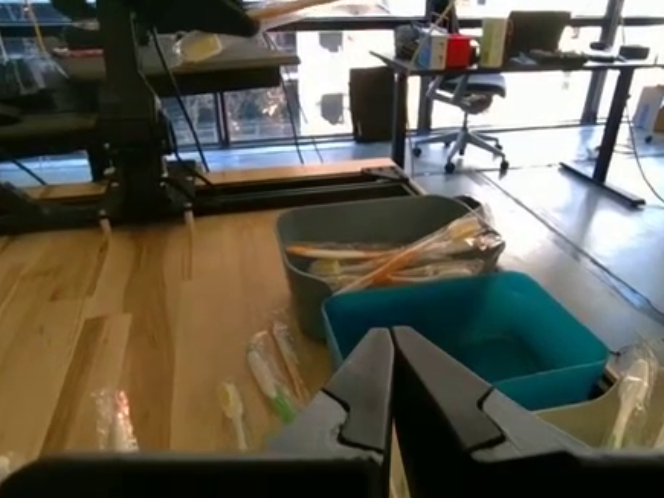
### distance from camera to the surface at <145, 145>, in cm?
64.0 cm

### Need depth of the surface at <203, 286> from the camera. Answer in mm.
537 mm

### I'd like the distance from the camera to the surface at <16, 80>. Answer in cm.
105.1 cm

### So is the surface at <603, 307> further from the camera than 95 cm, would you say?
Yes

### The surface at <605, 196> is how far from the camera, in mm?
2886 mm

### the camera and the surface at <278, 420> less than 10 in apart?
No

